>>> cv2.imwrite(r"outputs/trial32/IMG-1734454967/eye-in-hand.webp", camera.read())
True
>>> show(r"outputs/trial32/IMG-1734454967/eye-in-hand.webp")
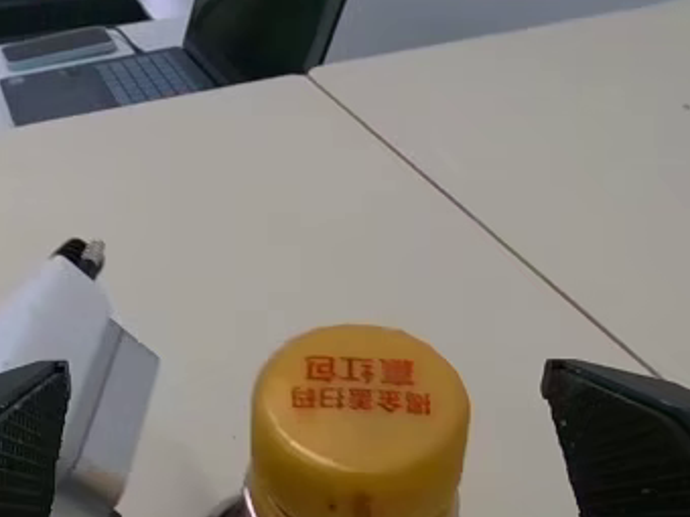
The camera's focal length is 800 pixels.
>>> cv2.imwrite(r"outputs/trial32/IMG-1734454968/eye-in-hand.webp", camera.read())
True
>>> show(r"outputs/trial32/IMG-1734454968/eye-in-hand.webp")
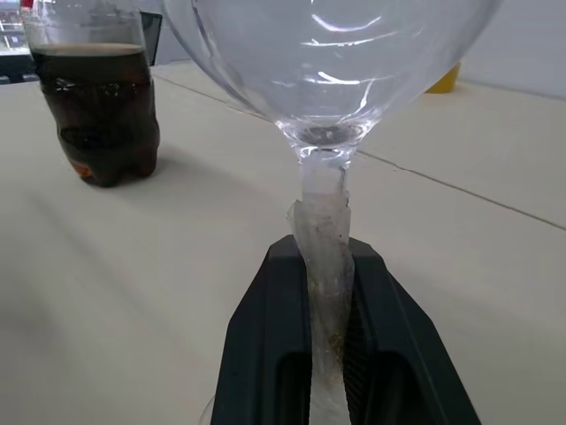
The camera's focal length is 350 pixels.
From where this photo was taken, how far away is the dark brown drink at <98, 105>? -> 21.3 cm
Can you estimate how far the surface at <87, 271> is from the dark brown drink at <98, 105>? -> 10.7 cm
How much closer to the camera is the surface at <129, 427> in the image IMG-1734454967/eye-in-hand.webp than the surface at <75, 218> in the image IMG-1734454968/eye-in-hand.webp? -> 8.3 cm
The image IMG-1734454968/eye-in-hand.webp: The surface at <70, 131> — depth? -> 21.5 cm
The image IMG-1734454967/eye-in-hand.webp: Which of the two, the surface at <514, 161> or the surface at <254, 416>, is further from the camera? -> The surface at <514, 161>
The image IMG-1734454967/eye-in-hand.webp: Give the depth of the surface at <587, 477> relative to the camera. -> 9.7 cm
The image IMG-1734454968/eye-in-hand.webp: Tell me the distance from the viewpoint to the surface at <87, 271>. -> 16.8 cm
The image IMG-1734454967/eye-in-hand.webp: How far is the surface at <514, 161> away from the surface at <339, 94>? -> 14.2 cm
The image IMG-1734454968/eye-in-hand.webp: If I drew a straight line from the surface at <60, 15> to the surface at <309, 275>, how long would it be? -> 22.4 cm
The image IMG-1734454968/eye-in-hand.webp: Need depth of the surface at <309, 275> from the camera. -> 7.3 cm
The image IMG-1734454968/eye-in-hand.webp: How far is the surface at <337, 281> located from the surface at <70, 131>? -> 21.3 cm
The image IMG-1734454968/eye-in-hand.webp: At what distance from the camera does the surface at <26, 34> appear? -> 20.2 cm
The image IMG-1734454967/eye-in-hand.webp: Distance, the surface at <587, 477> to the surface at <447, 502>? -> 1.8 cm
